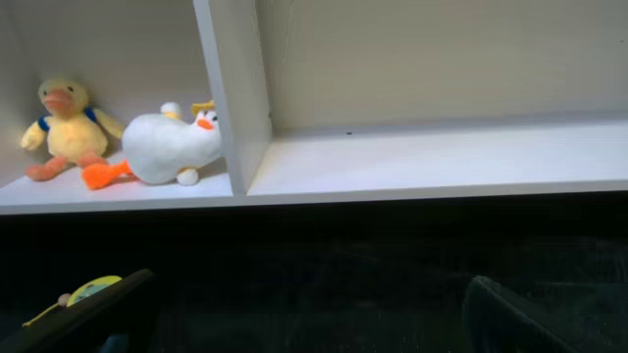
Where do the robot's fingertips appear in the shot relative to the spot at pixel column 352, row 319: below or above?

Above

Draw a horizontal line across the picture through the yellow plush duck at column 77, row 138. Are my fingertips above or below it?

Below

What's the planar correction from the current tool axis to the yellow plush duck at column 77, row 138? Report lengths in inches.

Left 12.0 inches; down 2.9 inches

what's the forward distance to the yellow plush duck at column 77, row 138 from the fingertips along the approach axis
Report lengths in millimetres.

304 millimetres

